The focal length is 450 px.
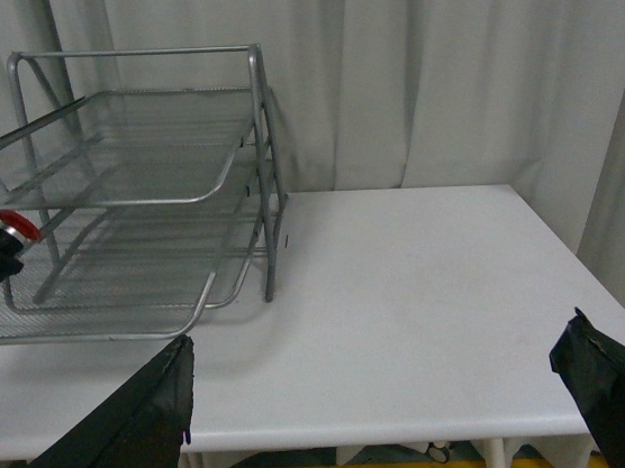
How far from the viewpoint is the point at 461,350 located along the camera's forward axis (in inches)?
18.03

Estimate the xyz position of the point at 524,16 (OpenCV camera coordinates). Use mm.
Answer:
(299, -308, 623)

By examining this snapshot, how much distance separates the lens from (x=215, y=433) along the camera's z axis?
0.382 m

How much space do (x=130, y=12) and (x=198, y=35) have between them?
0.303 ft

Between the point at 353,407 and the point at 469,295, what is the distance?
0.221m

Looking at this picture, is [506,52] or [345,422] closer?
[345,422]

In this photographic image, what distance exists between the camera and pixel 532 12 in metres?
0.624

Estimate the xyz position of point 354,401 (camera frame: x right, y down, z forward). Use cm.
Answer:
(3.9, 15.3, 40.7)

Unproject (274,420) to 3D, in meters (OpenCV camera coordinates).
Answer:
(-0.033, 0.164, 0.393)

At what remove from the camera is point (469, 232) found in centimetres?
66.1

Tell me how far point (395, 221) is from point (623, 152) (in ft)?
1.300

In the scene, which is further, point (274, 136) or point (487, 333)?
point (274, 136)

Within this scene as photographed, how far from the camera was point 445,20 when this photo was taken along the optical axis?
62.3 cm

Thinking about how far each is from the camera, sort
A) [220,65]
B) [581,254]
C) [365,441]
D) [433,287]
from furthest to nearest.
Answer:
[581,254] → [220,65] → [433,287] → [365,441]

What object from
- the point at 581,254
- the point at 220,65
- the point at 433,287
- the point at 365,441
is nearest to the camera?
the point at 365,441

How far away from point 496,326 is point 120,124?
0.581 m

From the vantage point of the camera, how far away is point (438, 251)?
621mm

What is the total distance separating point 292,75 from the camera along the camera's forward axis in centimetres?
66.6

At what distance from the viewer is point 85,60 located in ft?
2.074

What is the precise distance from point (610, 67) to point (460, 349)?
0.460m

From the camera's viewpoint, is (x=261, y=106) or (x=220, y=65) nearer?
(x=261, y=106)

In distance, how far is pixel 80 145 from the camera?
0.605 meters

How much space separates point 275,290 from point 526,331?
289 millimetres
